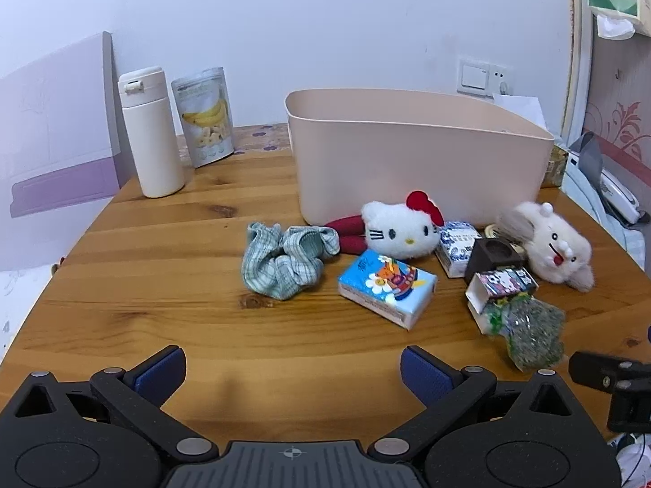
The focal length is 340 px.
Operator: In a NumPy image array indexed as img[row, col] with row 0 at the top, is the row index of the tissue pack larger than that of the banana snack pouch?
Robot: yes
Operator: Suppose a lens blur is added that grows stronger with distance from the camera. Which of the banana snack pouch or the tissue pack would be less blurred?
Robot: the tissue pack
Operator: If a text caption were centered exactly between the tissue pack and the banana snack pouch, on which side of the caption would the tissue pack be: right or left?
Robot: right
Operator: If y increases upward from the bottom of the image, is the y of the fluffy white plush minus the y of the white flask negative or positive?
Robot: negative
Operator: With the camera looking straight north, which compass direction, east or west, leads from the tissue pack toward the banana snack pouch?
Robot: west
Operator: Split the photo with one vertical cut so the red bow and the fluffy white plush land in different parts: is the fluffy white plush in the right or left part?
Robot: right
